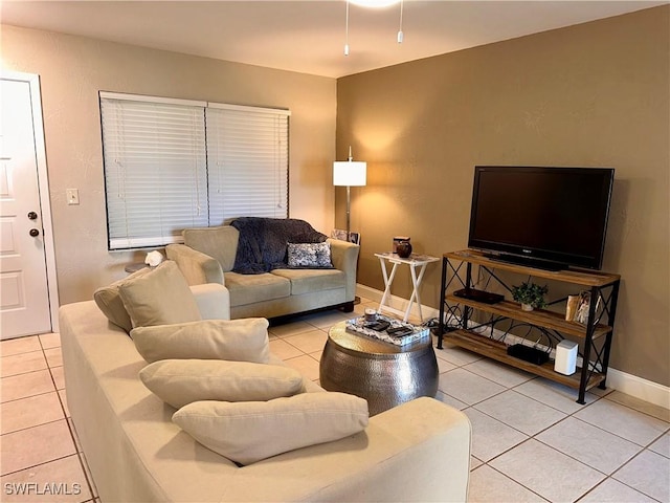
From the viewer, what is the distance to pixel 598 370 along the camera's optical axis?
10.4ft

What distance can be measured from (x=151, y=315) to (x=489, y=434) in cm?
189

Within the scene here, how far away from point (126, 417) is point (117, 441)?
8 cm

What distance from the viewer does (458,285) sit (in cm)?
414

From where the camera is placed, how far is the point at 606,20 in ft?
9.71

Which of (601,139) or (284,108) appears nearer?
(601,139)

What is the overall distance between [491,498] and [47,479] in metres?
2.02

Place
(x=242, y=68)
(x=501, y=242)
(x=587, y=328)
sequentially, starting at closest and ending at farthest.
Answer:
(x=587, y=328) < (x=501, y=242) < (x=242, y=68)

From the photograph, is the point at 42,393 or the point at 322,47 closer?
the point at 42,393

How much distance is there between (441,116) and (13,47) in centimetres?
345

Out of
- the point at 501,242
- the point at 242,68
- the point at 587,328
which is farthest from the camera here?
the point at 242,68

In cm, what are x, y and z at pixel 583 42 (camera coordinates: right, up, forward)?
(168, 141, 309)

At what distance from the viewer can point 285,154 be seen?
4.98 m

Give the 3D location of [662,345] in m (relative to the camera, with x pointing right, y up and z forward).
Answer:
(2.07, -0.59, 2.89)

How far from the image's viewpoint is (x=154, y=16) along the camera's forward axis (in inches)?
123

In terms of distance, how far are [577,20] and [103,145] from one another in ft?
12.3

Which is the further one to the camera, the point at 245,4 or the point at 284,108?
the point at 284,108

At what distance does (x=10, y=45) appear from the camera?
3.42 m

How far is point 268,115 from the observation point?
477cm

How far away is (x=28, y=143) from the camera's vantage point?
3584 mm

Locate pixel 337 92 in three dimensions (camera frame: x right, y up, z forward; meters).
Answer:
(0.03, 1.82, 5.25)

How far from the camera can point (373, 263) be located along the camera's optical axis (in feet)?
16.6

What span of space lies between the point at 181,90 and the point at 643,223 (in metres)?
3.85
